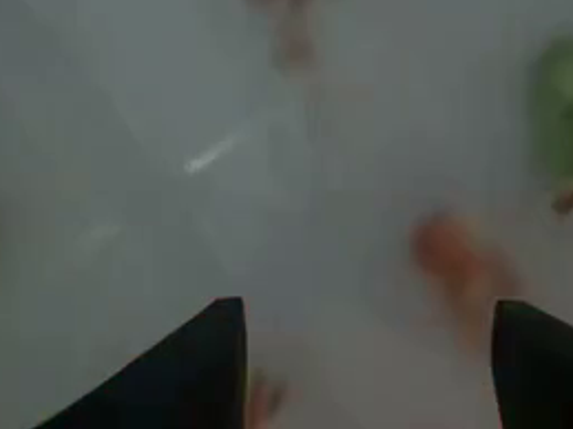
How far away does the spot at pixel (116, 257) sit from the point where this was shot?
A. 16 cm
B. 25 cm
B
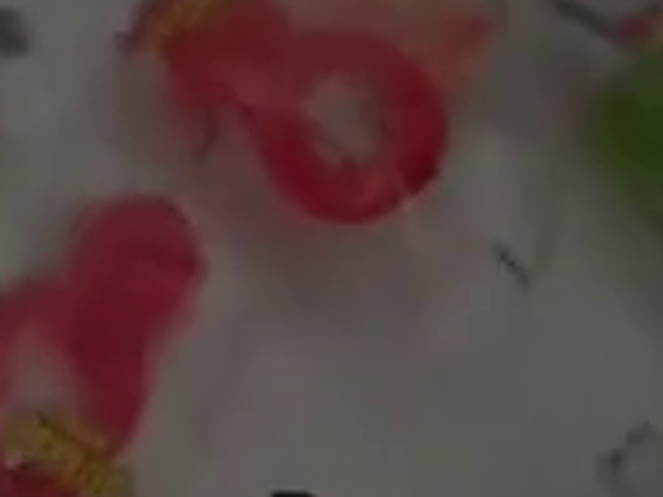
How far away does the spot at pixel (25, 88) sit from the point where this was shot?
A. 17 cm
B. 9 cm
C. 62 cm
D. 32 cm
A
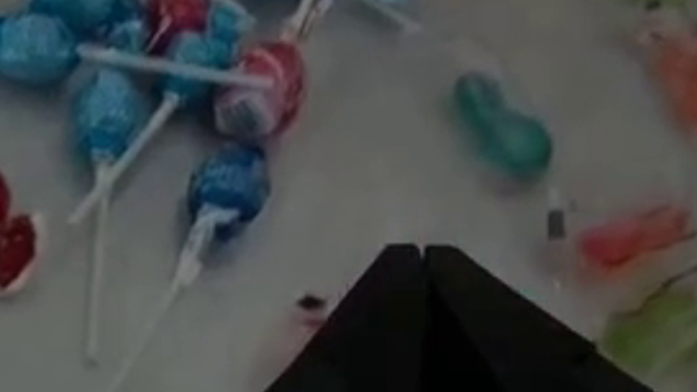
How far away does the spot at pixel (495, 37) sit from the point where this was shot?
A. 20 cm
B. 33 cm
B
